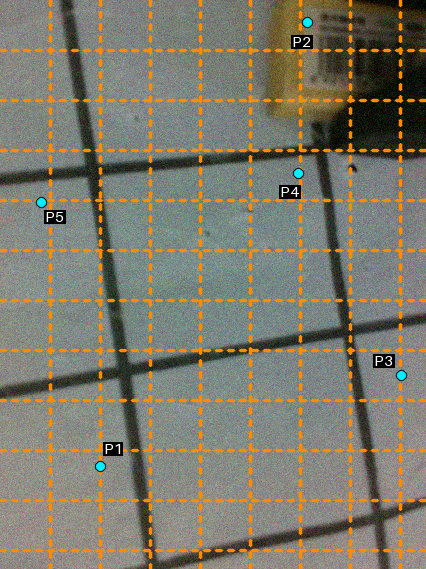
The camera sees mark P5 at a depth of 12.6 cm.
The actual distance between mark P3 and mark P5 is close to 9.7 cm.
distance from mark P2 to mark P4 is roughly 3.5 cm
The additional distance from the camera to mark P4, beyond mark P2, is 2.6 cm.
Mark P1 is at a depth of 12.8 cm.
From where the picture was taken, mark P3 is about 14.3 cm away.
